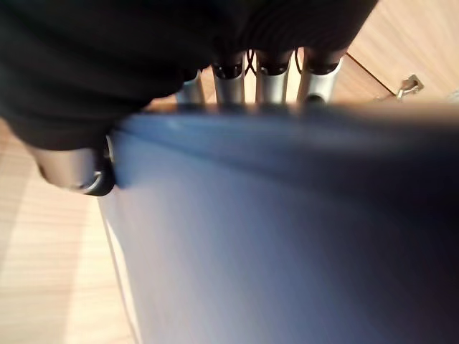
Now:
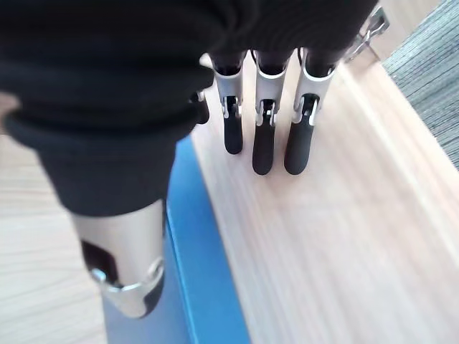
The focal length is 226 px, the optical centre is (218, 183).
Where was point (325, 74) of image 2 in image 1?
on the gripper
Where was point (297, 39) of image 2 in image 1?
on the gripper
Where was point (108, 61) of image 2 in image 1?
on the gripper
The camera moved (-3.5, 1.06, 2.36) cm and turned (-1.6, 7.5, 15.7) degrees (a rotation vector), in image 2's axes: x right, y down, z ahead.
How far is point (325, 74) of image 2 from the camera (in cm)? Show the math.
Same point in image 1: it moves with the camera, so can't triangulate
Estimated depth ~ 10.7 cm
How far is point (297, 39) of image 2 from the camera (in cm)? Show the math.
Same point in image 1: it moves with the camera, so can't triangulate
Estimated depth ~ 7.0 cm
